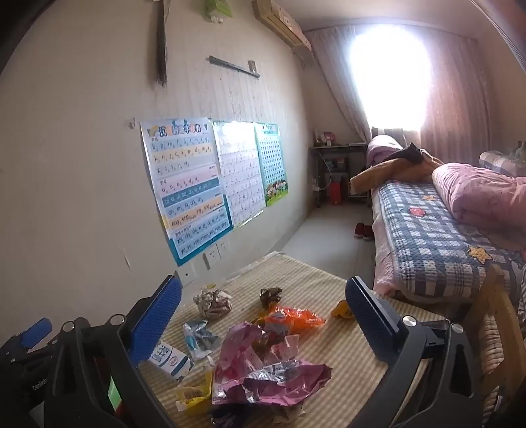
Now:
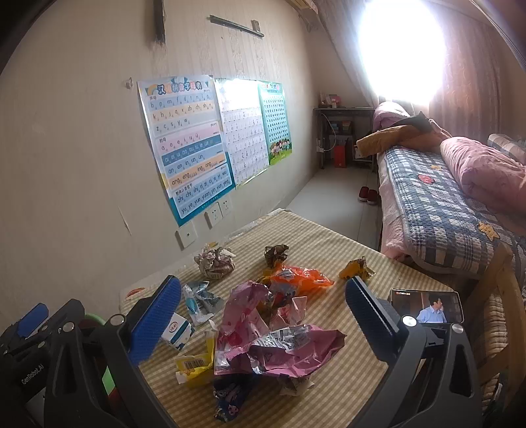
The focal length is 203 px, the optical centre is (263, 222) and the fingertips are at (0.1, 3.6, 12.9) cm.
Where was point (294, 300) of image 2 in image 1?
[286, 338]
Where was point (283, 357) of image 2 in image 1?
[275, 388]
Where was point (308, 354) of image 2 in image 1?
[298, 386]
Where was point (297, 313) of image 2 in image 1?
[289, 350]
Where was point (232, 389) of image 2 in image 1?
[229, 418]
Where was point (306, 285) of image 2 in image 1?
[298, 324]
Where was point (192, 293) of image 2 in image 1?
[191, 331]
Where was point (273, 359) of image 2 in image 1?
[266, 390]
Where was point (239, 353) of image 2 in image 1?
[235, 385]
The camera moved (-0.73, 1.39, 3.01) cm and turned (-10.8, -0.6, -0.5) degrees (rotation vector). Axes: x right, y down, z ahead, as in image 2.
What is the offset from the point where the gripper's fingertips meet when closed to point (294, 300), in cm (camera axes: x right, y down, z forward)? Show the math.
In image 1: (286, 338)
Lens distortion: too large to triangulate
Depth ≈ 29.4 cm
Right of the camera ≈ 4.7 cm
Down from the camera ≈ 12.1 cm
Offset = (right, down, depth) - fingertips = (4.7, 12.1, 29.4) - (0.1, 3.6, 12.9) = (4.6, 8.5, 16.5) cm
Between the fingers? no
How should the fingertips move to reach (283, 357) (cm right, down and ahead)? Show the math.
In image 1: (275, 388)
Lens distortion: too large to triangulate
Depth ≈ 19.6 cm
Right of the camera ≈ 2.3 cm
Down from the camera ≈ 15.7 cm
Offset = (right, down, depth) - fingertips = (2.3, 15.7, 19.6) - (0.1, 3.6, 12.9) = (2.2, 12.1, 6.7) cm
Between the fingers? no
